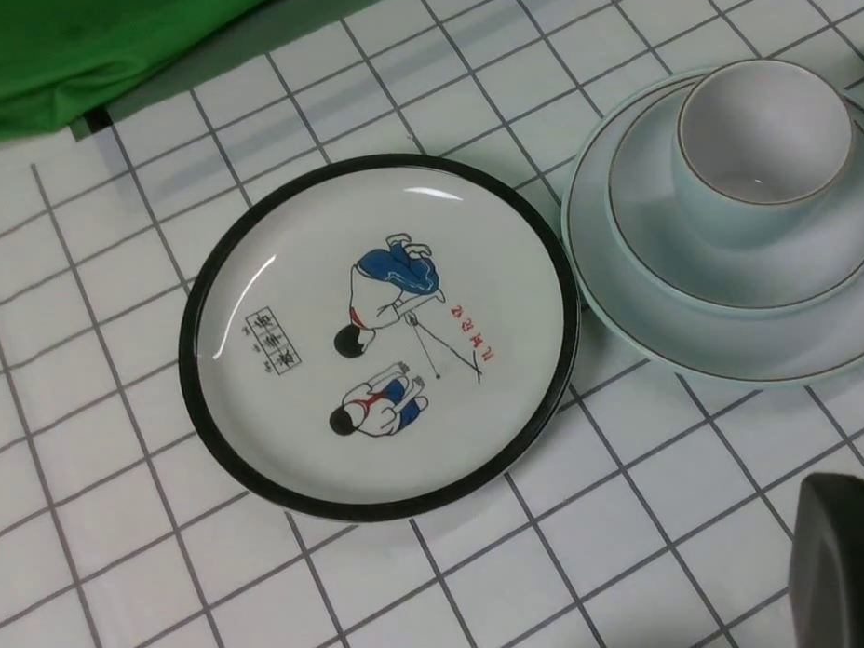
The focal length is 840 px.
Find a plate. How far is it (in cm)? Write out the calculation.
Location: (380, 328)
Edge pixels: (181, 337), (577, 337)
Apparent span = 577 − 181 = 396 px
Actual span ≈ 18.8 cm
Distance from the camera = focal length × actual span ÷ apparent span = 840 × 18.8 ÷ 396 = 39.9 cm
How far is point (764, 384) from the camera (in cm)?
38.0
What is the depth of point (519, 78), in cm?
47.8
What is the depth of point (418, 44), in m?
0.490
